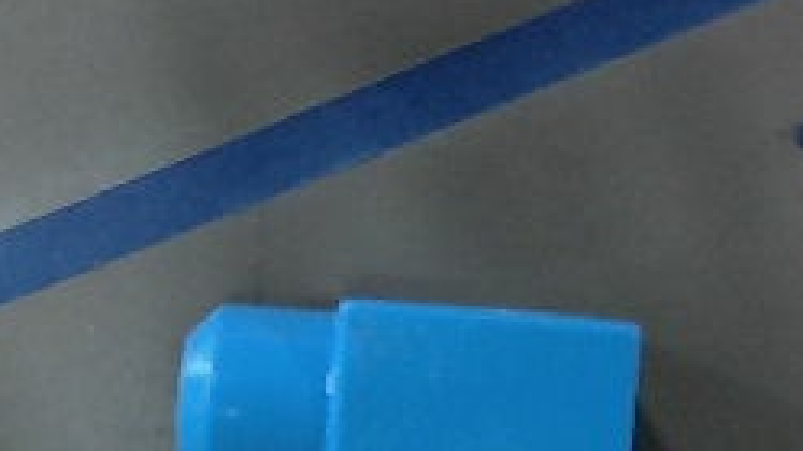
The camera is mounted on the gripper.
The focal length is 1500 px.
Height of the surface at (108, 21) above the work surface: 0.000 m
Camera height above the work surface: 0.218 m
